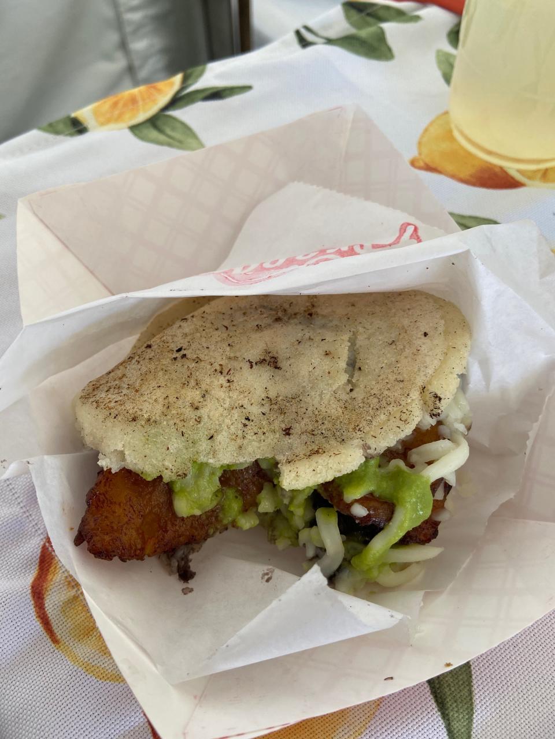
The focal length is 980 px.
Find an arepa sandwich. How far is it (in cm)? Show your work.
Pixel: (285, 429)
Opposite edges: (98, 459), (465, 406)
Apparent size = √((465 - 98)² + (459 - 406)²) = 371 px
Physical size ≈ 10.5 cm
Distance = focal length · physical size / apparent size = 980 · 10.5 / 371 = 27.7 cm
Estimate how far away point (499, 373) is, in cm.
28.6
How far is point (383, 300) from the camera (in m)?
0.295
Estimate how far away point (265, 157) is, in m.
0.340
